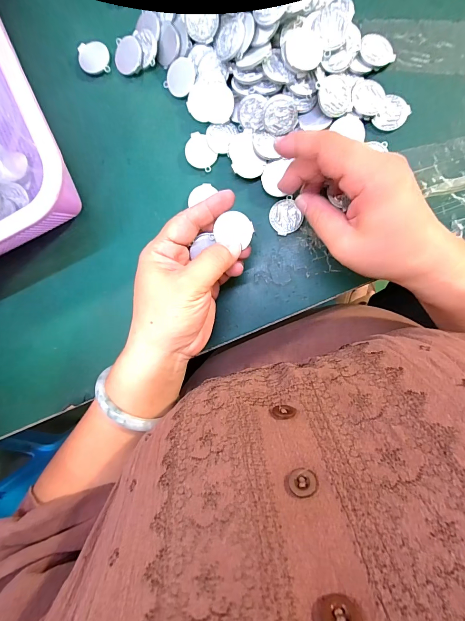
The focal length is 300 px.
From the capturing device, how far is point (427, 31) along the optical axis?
253 mm

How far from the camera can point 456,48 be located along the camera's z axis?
0.820ft

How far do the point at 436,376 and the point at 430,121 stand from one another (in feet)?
0.74

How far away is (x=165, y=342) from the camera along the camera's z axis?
0.674 feet

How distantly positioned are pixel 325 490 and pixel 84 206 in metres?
0.30

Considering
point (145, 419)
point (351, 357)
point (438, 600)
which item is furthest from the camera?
point (145, 419)

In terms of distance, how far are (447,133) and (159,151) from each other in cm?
25.1

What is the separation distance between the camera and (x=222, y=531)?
130mm

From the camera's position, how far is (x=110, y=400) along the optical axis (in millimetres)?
220

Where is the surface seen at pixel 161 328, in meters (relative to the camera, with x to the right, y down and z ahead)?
(-0.048, 0.012, 0.201)

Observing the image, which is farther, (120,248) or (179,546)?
(120,248)

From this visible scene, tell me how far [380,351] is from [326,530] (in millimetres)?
106

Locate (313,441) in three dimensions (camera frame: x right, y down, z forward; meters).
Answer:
(0.041, 0.065, 0.151)

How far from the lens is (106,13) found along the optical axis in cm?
28.4

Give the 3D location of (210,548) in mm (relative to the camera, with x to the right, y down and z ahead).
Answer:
(-9, 100, 127)

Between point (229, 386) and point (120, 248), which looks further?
point (120, 248)

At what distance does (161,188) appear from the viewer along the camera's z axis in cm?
28.3

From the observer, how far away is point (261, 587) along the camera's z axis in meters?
0.11

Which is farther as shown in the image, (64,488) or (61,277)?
(61,277)

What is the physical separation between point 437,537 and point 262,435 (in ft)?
0.26

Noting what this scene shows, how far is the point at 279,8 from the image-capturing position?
0.732ft

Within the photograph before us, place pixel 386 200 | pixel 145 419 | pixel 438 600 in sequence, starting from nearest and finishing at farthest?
pixel 438 600
pixel 386 200
pixel 145 419
